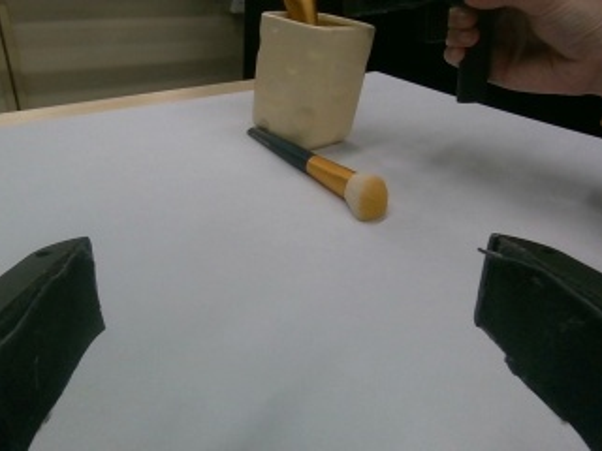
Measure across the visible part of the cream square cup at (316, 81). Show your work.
Actual size: about 9.7 cm
Edges: (257, 69), (360, 90)
Apparent size = sqrt((360 - 257)^2 + (90 - 69)^2) = 105 px
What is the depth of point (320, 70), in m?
0.337
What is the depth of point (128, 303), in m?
0.209
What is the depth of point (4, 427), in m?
0.063
